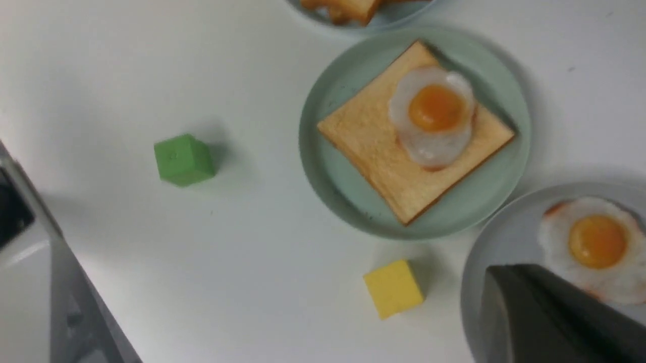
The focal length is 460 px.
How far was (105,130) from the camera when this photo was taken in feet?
1.514

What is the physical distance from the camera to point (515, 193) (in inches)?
14.41

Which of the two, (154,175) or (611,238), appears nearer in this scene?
(611,238)

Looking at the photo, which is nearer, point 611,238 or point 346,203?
point 611,238

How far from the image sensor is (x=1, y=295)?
0.449 meters

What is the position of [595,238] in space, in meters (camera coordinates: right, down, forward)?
(0.191, 0.035, 0.333)

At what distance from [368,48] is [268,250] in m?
0.198

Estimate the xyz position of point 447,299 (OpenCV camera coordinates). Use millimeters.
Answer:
(89, 86, 358)

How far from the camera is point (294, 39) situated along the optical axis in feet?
1.440

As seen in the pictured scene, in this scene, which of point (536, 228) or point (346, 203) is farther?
point (346, 203)

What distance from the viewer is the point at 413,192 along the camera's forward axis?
0.363 meters

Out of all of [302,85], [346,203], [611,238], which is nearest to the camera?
[611,238]

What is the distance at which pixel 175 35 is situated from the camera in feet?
1.541

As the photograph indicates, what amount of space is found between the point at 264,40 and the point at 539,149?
0.270 meters

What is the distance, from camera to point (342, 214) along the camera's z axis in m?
0.376

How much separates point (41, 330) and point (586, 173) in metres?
0.524

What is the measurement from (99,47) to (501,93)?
407 millimetres

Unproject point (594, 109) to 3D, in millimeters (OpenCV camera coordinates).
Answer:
(210, -65, 368)

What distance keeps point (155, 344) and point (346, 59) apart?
30.1cm

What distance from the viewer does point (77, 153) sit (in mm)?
462

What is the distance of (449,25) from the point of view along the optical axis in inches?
16.11

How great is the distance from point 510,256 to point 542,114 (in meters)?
0.120

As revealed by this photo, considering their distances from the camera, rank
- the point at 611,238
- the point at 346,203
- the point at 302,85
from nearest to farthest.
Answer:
the point at 611,238 < the point at 346,203 < the point at 302,85
